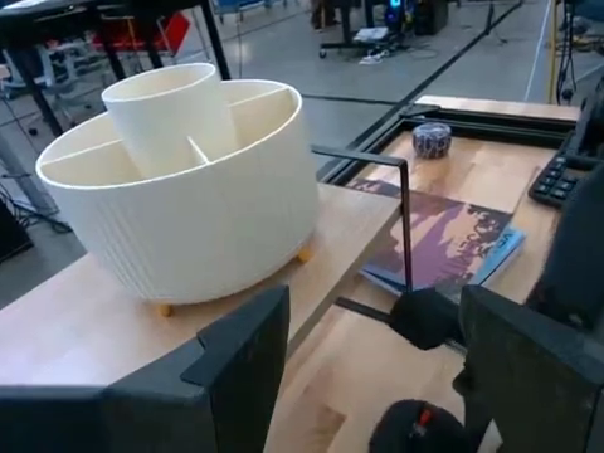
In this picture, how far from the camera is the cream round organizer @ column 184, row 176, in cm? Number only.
18.7

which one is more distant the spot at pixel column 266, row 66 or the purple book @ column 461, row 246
spot at pixel column 266, row 66

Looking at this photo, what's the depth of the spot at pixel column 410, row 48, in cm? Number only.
397.8

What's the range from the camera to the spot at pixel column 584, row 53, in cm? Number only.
303.6

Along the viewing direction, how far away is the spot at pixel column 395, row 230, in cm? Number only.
46.0

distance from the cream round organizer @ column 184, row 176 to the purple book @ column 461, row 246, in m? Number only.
0.324

